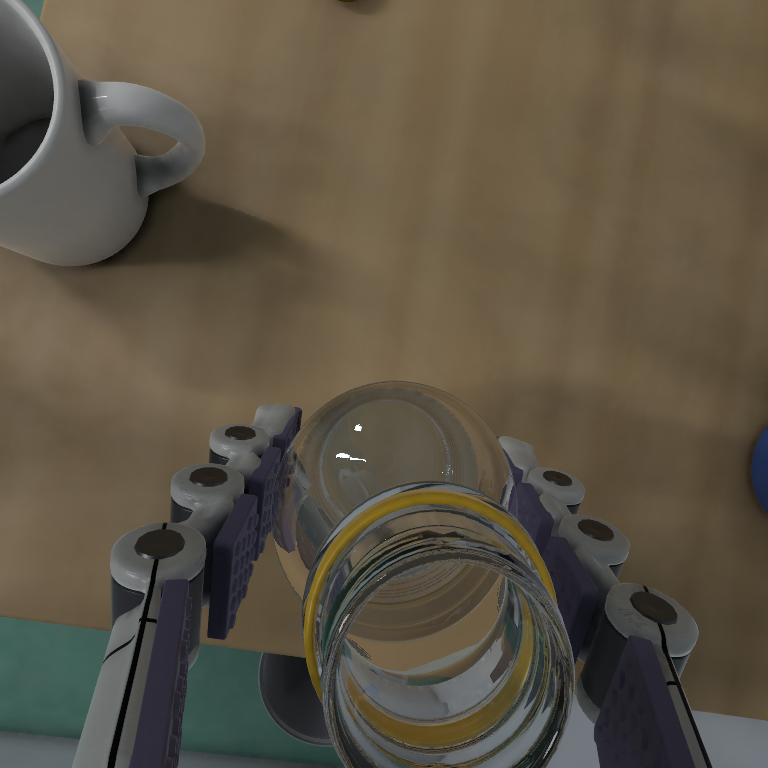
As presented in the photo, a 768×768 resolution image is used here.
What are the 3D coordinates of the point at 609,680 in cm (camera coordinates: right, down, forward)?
(4.0, 5.3, 9.1)

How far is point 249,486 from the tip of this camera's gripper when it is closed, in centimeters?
4.7

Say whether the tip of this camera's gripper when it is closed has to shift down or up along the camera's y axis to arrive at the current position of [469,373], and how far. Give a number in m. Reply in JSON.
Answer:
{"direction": "up", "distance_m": 0.033}

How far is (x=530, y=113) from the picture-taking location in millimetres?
288

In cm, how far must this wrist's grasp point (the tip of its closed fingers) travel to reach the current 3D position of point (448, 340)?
14.9

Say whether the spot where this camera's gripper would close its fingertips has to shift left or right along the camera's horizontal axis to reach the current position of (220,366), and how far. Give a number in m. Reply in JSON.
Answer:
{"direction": "left", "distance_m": 0.088}

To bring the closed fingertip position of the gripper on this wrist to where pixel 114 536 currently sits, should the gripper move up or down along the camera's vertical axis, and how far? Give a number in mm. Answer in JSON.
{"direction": "down", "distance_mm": 51}

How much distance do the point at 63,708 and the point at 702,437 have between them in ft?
4.08

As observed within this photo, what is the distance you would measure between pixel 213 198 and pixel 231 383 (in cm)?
9.7

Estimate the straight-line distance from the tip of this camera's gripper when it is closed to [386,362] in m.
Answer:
0.14

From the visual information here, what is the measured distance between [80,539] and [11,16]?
223mm

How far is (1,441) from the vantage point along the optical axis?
0.829 ft

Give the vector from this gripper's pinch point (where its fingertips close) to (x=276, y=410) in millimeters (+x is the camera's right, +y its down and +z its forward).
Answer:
(-34, -20, 2)

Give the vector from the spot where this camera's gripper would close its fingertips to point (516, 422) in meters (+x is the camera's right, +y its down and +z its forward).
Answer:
(0.073, -0.006, 0.142)

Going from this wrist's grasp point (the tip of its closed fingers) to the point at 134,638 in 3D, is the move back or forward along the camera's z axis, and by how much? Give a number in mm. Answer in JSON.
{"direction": "back", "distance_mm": 78}

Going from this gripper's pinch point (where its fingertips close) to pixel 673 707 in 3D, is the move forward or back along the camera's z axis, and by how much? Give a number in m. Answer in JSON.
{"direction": "back", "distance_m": 0.075}

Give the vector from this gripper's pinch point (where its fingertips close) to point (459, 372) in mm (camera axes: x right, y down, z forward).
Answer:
(39, -34, 137)

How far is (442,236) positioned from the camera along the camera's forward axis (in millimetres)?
282

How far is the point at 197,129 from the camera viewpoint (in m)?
0.20

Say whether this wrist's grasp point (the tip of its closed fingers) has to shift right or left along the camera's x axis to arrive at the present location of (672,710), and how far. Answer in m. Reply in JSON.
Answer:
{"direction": "right", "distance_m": 0.038}
